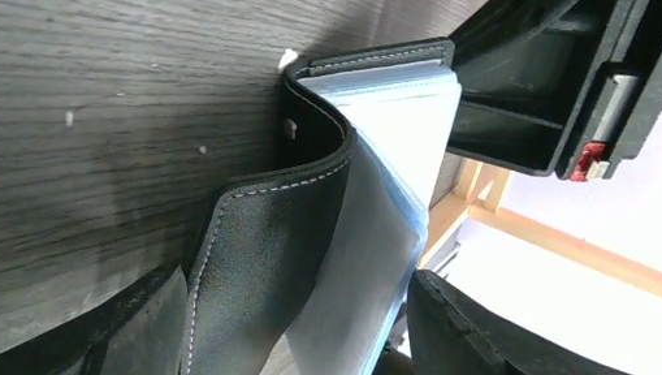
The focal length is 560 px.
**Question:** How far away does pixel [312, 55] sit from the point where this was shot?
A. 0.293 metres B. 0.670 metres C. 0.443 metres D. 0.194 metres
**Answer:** D

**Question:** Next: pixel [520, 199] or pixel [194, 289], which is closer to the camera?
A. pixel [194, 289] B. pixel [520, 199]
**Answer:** A

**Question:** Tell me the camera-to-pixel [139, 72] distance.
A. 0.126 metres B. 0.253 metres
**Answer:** A

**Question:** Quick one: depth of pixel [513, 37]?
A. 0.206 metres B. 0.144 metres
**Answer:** A

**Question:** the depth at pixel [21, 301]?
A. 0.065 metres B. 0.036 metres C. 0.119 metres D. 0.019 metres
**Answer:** C

